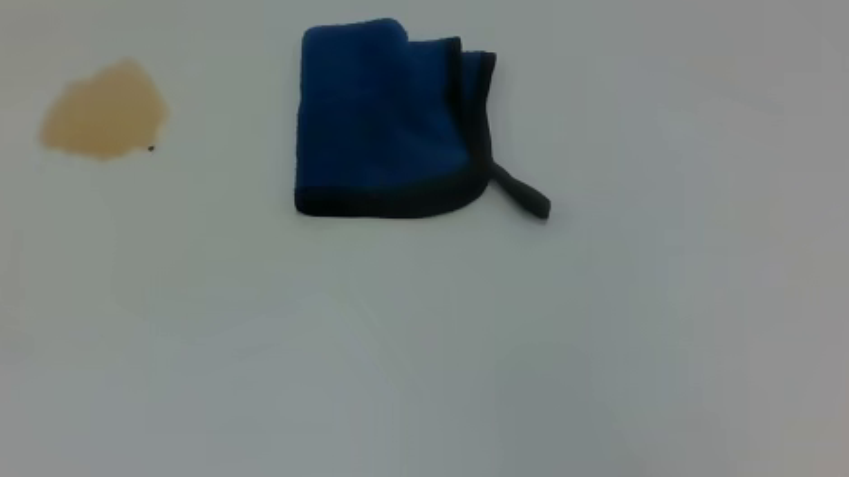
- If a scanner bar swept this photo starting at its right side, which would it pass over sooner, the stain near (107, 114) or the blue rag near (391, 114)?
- the blue rag
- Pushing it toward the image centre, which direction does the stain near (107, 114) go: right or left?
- right
